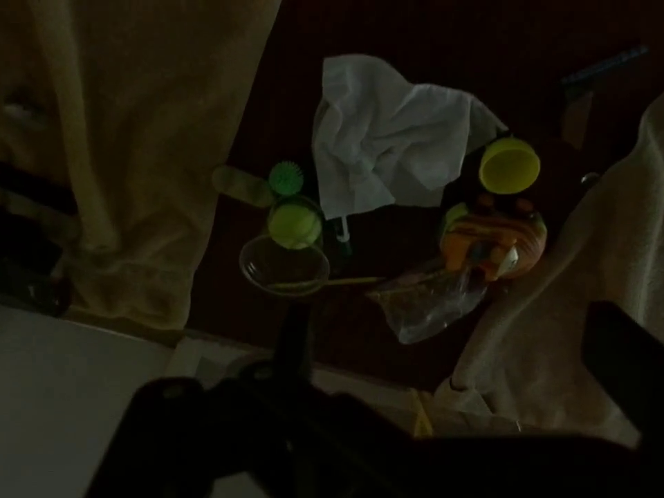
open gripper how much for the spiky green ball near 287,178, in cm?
Approximately 3.9cm
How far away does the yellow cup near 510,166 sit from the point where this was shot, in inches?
Approximately 20.6in
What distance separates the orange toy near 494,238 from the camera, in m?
Approximately 0.558m
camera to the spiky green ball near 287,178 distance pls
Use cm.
Approximately 55.0cm
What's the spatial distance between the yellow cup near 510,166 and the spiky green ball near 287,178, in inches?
Approximately 9.2in
